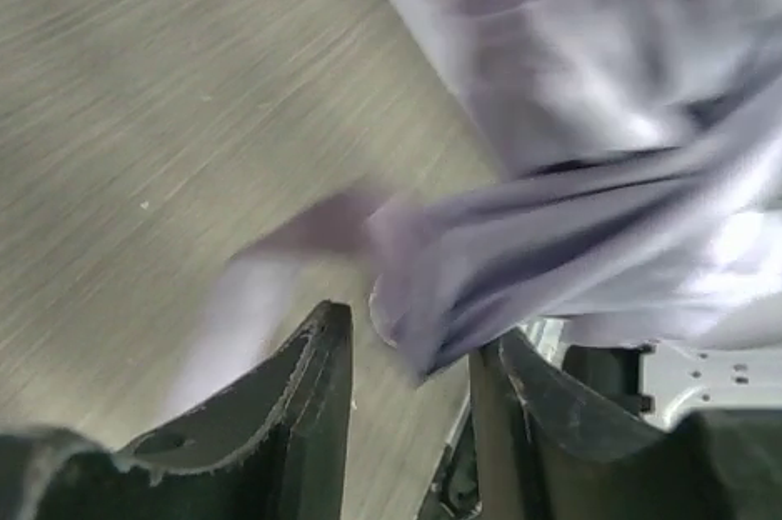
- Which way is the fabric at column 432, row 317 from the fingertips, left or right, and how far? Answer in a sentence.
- The lateral shift required before the jaws line up with the fabric at column 432, row 317 is 0.5 centimetres to the right.
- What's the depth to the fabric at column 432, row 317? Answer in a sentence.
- The distance between the camera and the fabric at column 432, row 317 comes out to 12.7 centimetres.
